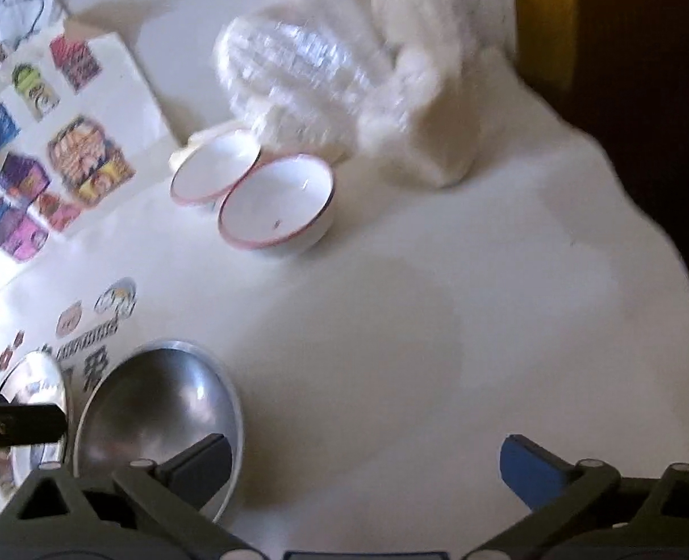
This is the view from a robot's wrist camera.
> 47 cm — is point [505, 177] closer than that to the camera?
Yes
> How far is point [178, 140] from where the picture was taken, in centimetres? Reply in plain English.
In this image, the depth of point [178, 140] is roughly 41.0 cm.
> I'd like the distance from the camera to point [50, 392]. Answer in centimetres. Reply in plain English.
As far as I can tell, point [50, 392] is 29.4 cm from the camera.
> Is point [512, 213] at a shallower depth than point [619, 440]?
No
> Quick check: how far is point [505, 177] from point [207, 113], in centimetres? Reply in plain English.
The direct distance between point [505, 177] and point [207, 113] works out to 29.7 cm.
> From where this photo was taken, how far away is point [307, 7], in centimetres? Reply in plain English.
The camera sees point [307, 7] at a depth of 24.9 cm.
> Where along the depth axis is point [207, 113], counting from the camera, in centimetres? Reply in plain English.
From the viewpoint of this photo, point [207, 113] is 39.9 cm away.
